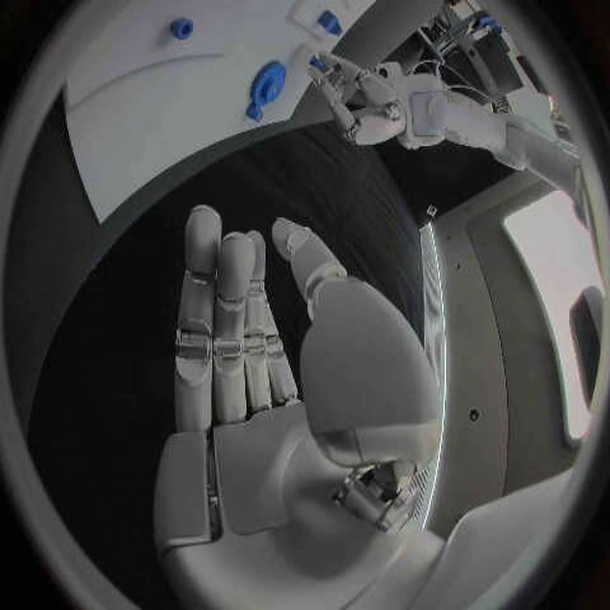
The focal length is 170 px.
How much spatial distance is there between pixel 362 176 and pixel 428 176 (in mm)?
1660

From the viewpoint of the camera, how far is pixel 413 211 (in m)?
2.53

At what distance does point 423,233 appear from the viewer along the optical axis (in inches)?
99.48

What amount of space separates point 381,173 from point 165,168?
2.51 metres

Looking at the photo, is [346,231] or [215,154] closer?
[215,154]

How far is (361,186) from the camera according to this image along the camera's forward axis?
54.19 inches

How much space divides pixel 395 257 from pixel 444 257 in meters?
1.16

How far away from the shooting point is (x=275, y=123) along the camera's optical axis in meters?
0.30

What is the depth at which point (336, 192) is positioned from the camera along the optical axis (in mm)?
1093

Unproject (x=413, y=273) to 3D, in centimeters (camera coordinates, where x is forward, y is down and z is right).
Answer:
(181.0, -30.2, 139.0)

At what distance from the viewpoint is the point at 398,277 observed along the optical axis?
145.6 centimetres

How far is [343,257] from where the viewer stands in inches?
38.40

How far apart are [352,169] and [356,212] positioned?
0.47 m

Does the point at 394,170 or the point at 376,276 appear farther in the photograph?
the point at 394,170

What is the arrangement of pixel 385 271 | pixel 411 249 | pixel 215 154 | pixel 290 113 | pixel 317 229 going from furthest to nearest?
pixel 411 249
pixel 385 271
pixel 317 229
pixel 290 113
pixel 215 154

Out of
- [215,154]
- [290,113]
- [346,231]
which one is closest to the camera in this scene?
[215,154]

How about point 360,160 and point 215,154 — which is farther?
point 360,160

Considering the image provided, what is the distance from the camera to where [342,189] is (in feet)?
3.80

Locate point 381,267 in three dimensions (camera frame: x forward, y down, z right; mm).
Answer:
(1269, -239, 657)

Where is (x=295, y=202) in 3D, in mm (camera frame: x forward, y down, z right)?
(834, -427, -23)

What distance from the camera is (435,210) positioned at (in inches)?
88.87

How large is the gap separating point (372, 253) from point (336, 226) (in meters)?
0.41

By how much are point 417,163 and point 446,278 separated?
61.33 inches
